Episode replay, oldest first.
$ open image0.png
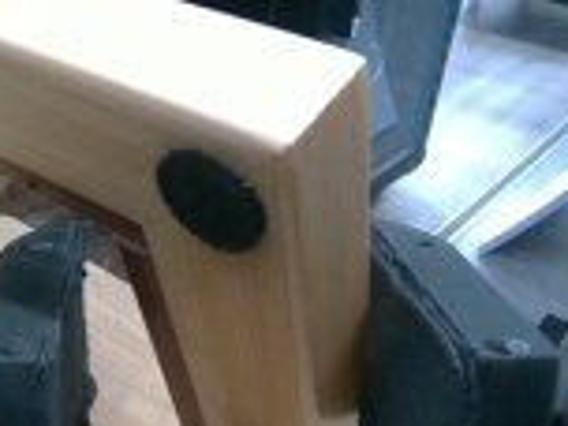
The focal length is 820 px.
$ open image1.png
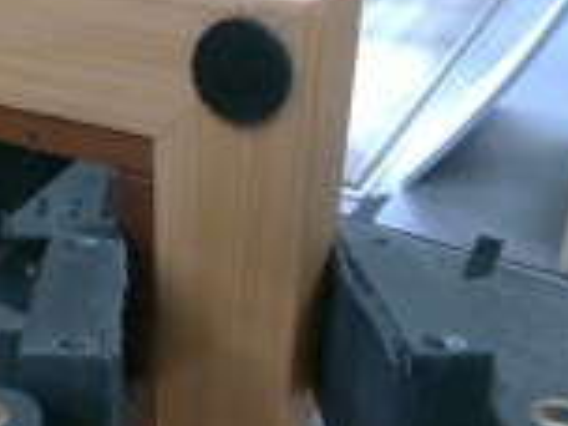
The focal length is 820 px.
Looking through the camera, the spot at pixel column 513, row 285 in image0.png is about one hundred seventy-six centimetres away.
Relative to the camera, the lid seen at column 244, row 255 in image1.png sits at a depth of eight centimetres.
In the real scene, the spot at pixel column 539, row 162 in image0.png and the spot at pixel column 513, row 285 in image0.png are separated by sixty-one centimetres, point to point.
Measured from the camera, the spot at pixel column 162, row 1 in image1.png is eight centimetres away.
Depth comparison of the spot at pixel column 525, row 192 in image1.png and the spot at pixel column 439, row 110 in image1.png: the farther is the spot at pixel column 439, row 110 in image1.png.
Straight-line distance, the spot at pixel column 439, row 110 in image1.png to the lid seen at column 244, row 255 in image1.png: two hundred seven centimetres.
